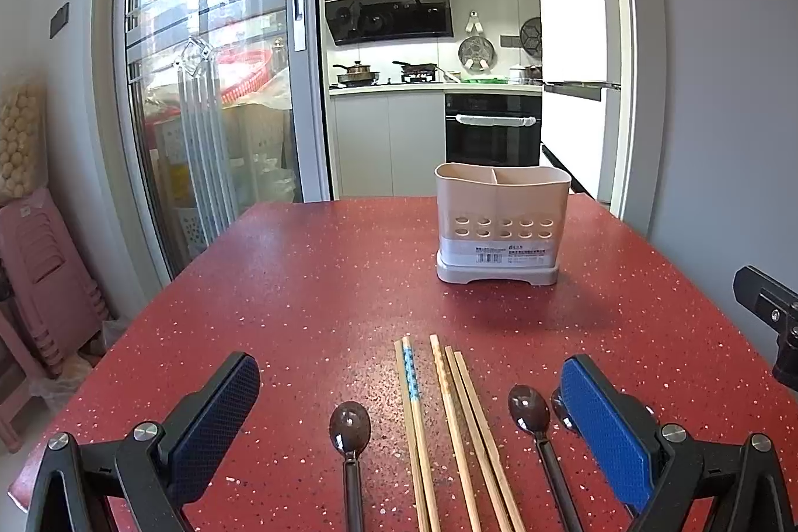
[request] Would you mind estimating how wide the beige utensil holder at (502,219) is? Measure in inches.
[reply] 5.8 in
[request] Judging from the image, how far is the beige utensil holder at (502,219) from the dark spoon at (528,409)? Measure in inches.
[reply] 8.3 in
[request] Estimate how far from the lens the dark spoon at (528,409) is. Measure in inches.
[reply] 10.0 in
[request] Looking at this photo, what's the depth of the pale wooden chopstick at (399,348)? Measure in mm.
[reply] 333 mm
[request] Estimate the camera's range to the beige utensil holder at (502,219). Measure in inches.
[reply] 15.4 in
